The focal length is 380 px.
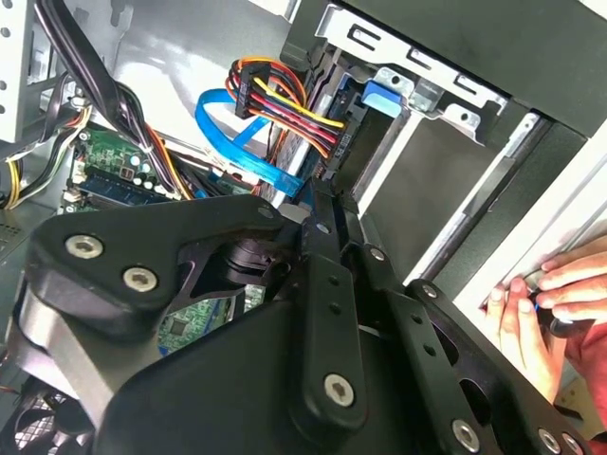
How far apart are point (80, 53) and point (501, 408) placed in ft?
0.703

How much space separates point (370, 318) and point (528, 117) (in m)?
0.115

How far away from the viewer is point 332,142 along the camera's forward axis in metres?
0.167

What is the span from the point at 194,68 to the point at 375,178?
195mm

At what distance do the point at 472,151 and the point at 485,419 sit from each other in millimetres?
151

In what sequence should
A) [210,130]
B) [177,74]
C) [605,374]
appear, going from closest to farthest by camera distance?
[210,130], [177,74], [605,374]

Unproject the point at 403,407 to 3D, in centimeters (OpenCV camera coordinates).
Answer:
(2.1, 3.8, 7.7)

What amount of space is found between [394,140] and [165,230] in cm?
12.2

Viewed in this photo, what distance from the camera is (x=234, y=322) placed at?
7.8 cm

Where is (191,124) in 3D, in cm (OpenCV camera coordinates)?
(-9.4, -8.5, 31.9)

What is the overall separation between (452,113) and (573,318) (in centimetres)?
32.2

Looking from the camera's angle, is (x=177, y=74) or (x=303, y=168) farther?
(x=177, y=74)

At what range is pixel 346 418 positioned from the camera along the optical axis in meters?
0.061

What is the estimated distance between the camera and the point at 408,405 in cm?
7.6

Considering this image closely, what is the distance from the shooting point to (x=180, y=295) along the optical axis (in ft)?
0.318

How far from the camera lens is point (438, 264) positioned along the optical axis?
18.8 centimetres

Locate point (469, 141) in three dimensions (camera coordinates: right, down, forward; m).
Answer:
(0.095, -0.047, 0.211)

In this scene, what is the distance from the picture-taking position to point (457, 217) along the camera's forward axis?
0.179 m

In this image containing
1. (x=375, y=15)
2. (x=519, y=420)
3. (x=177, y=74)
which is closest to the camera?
(x=519, y=420)

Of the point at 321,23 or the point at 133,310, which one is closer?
the point at 133,310

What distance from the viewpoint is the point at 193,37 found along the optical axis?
285 millimetres

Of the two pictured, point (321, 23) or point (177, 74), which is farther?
point (177, 74)

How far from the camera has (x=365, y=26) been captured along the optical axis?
135mm
